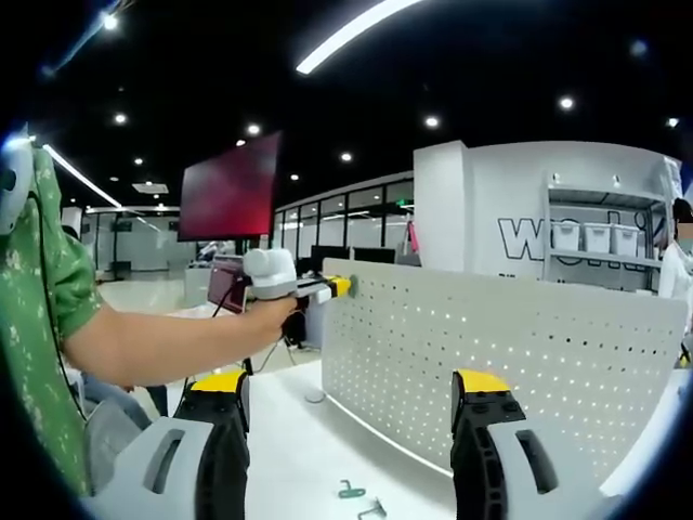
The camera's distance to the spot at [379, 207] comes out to 4245 millimetres.
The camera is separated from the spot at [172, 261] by 4452 millimetres.
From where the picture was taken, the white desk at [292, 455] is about 324 millimetres away.
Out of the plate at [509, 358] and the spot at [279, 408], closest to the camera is the plate at [509, 358].
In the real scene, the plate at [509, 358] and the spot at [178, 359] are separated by 423 millimetres, point to point.
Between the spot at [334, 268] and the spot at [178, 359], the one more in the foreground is the spot at [178, 359].
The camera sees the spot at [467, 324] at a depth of 277 millimetres.
